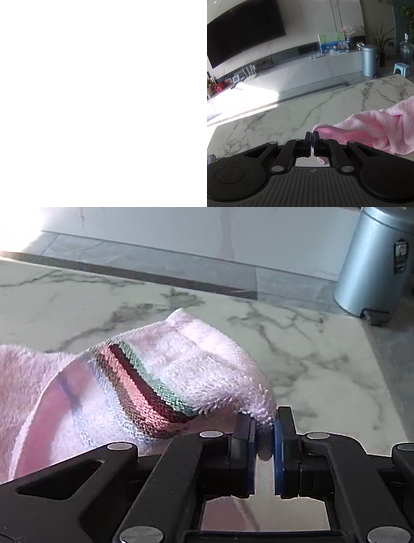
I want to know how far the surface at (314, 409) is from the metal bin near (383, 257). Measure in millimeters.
1018 mm.
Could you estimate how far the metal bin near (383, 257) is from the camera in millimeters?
1249 mm.
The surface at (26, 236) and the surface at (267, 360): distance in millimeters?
1347 mm.
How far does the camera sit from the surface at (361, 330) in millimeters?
580 mm.
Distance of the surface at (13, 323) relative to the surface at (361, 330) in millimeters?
471 mm.
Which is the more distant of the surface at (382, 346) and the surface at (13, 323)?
The surface at (382, 346).
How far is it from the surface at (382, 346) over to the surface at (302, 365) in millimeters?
927 mm.
